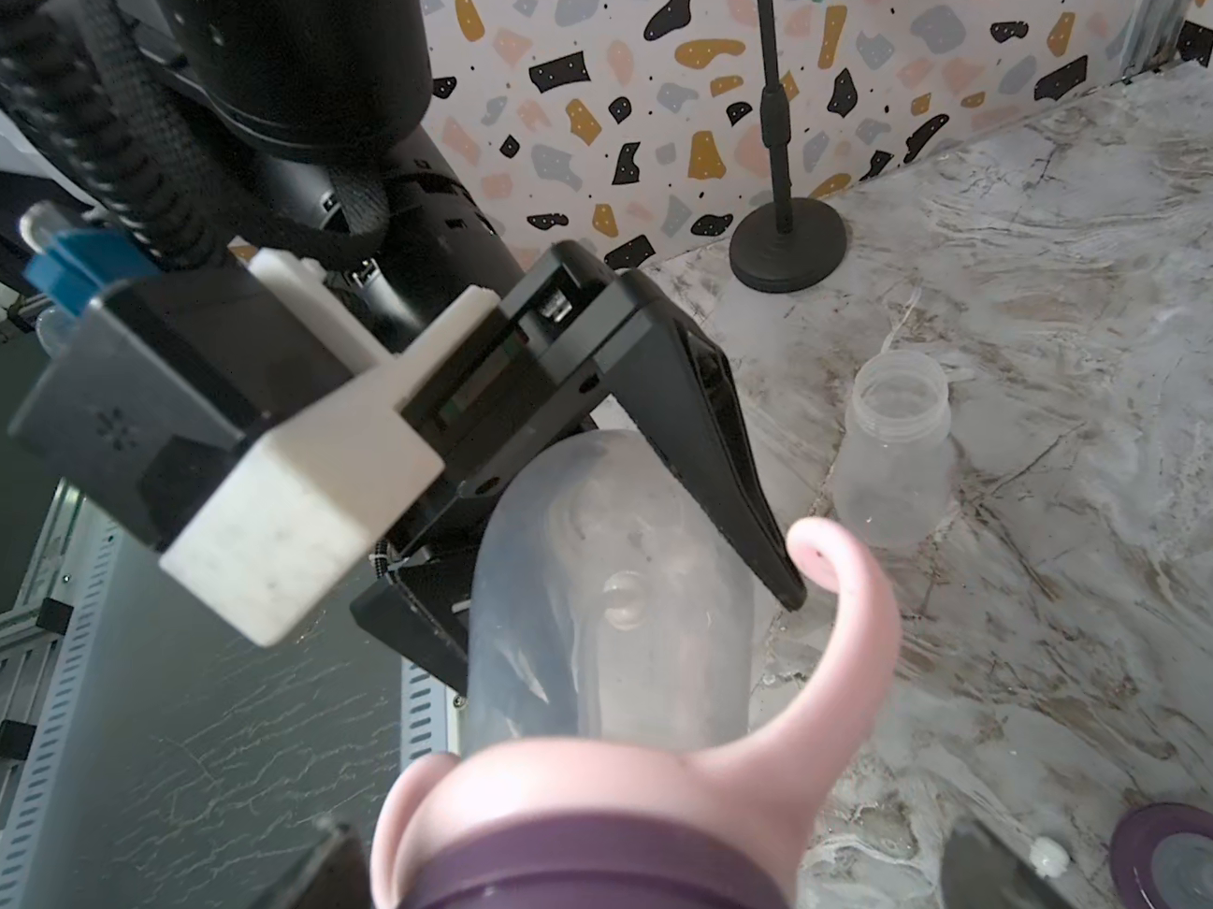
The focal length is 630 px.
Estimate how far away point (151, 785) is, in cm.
51.9
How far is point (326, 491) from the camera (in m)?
0.09
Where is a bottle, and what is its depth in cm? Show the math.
Location: (891, 472)
Edges: (842, 445), (954, 453)
Apparent size = sqrt((954 - 842)^2 + (453 - 445)^2) = 112 px
True size: about 6.9 cm
Distance = focal length * true size / apparent size = 630 * 6.9 / 112 = 38.8 cm
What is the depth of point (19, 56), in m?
0.08
